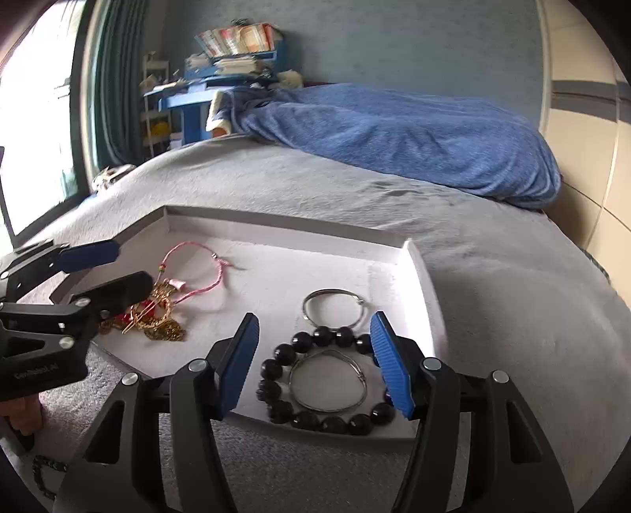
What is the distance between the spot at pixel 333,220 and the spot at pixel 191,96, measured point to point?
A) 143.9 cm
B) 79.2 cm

A

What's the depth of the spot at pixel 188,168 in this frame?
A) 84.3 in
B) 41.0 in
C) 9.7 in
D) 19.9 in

D

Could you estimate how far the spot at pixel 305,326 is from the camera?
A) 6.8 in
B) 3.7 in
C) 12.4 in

A

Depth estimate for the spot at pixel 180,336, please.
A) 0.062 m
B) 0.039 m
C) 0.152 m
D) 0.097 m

C

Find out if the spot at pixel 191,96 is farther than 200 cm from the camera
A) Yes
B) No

B

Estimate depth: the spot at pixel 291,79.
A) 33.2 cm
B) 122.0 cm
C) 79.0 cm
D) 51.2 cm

B

